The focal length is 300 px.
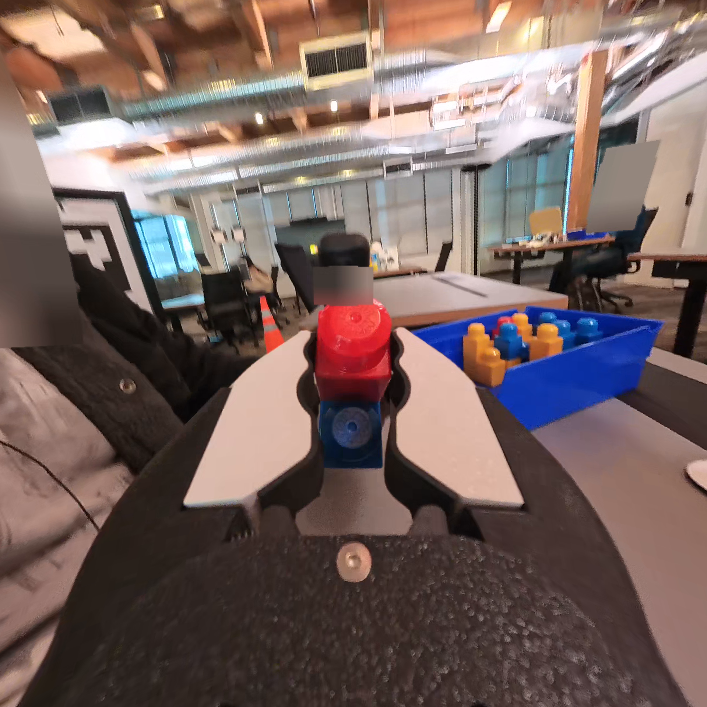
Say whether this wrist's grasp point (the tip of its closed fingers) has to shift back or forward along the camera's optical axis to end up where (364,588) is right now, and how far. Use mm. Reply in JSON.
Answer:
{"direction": "back", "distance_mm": 97}

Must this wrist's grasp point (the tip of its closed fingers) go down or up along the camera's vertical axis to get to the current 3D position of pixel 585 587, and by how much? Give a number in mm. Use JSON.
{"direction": "down", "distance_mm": 48}

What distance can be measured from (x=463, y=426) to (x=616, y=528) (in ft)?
0.91

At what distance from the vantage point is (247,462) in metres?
0.07

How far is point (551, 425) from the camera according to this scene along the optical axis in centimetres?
38.2

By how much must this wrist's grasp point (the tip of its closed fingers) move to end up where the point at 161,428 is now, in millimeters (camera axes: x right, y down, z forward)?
(-206, 89, 174)

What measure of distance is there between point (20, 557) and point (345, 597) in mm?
278

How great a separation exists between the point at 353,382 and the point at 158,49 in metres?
5.11

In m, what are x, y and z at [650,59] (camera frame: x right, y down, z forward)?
(3.061, -3.026, 3.053)

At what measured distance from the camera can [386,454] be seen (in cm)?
7.9

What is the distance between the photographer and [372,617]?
4.3 cm

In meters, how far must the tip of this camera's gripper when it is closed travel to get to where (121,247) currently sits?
0.79

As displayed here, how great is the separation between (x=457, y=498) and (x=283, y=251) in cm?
120.2

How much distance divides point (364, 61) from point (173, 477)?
13.300 ft

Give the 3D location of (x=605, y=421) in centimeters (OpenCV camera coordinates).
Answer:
(32.3, 8.6, 37.9)

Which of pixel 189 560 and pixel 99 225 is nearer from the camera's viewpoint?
pixel 189 560

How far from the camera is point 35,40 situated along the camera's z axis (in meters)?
2.80

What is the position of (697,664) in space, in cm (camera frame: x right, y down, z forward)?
(19.0, 17.2, 16.4)

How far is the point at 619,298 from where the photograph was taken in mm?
3510

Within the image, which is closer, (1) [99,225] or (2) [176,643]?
(2) [176,643]

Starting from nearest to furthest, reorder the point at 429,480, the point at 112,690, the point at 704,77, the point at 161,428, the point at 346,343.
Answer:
1. the point at 112,690
2. the point at 429,480
3. the point at 346,343
4. the point at 161,428
5. the point at 704,77

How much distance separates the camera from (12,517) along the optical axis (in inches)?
7.68

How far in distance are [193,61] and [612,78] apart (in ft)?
15.90

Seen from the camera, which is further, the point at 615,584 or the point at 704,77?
the point at 704,77

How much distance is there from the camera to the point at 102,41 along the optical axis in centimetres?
260.9

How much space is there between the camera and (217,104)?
3235 mm

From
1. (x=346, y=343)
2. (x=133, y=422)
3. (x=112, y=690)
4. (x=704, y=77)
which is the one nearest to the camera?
(x=112, y=690)
